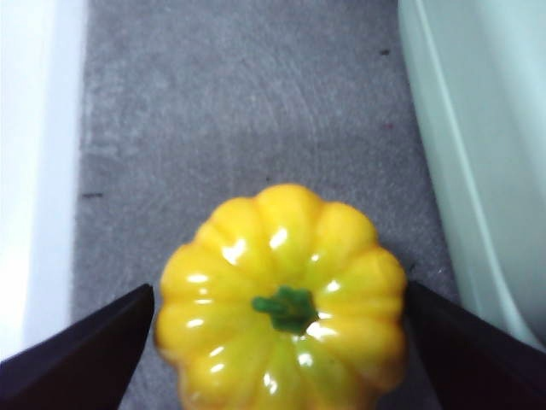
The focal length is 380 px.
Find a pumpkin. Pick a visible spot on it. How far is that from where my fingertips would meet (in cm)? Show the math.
Where the fingertips would meet: pixel (282, 296), depth ≈ 12.3 cm
Pumpkin: pixel (281, 299), depth ≈ 10.4 cm
Forward = object depth − fingertip depth = 10.4 − 12.3 = -1.9 cm
Right of the fingertips ≈ 0.0 cm
Down from the fingertips ≈ -0.4 cm
Straight-line distance = √(forward² + right² + down²) = √((-1.9)² + 0.0² + (-0.4)²) = 1.9 cm
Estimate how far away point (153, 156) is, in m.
0.178
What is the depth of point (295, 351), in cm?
10.2
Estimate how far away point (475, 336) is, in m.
0.086
